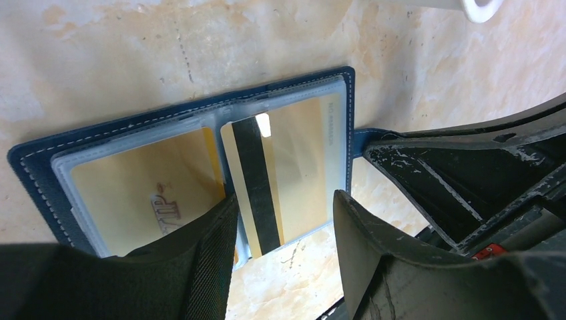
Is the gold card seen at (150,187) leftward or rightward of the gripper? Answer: left
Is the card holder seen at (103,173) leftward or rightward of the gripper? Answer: left
